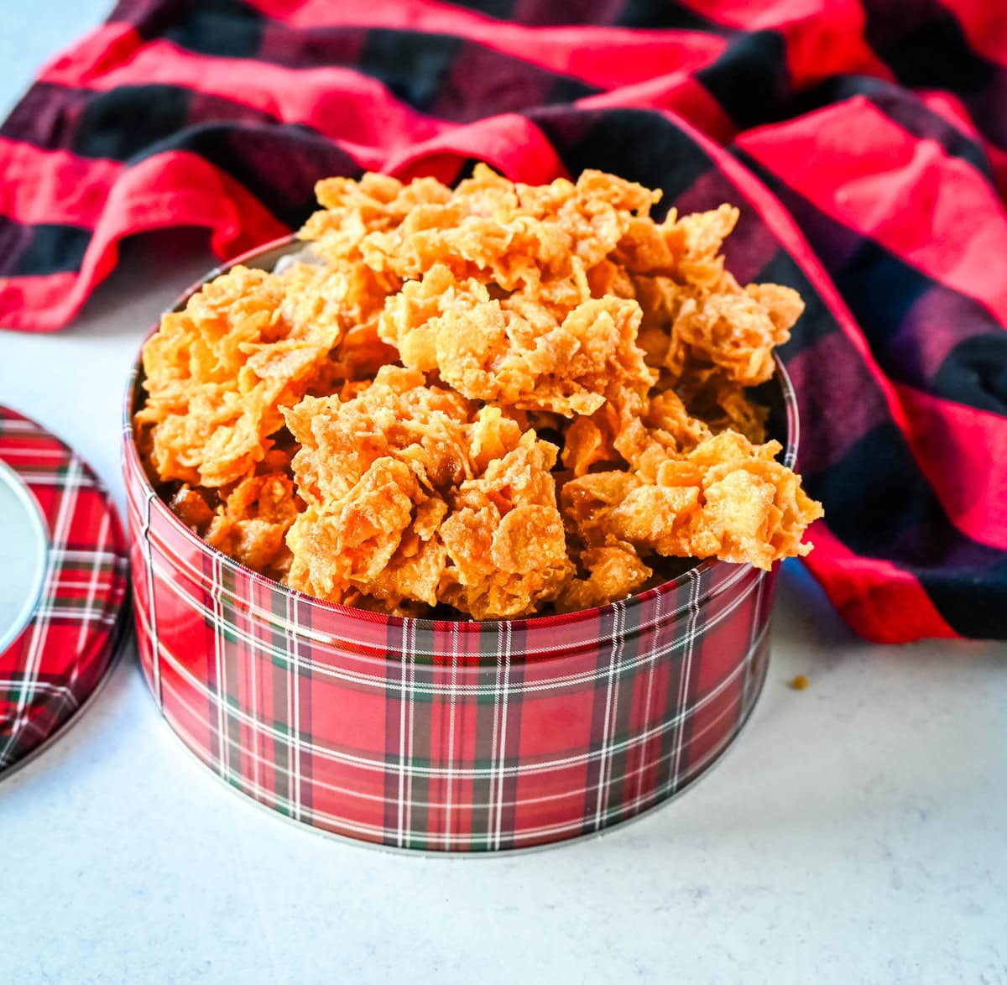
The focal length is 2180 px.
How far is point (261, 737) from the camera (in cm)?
62.4
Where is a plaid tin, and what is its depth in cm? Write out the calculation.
Position in the image: (441, 689)
Endpoints: (144, 664), (748, 714)
Apparent size = sqrt((748 - 144)^2 + (714 - 664)^2) = 606 px
Real size ≈ 17.0 cm
Distance from the camera = focal length * real size / apparent size = 2180 * 17.0 / 606 = 61.2 cm
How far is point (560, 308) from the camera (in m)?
0.63
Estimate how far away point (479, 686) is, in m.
0.59
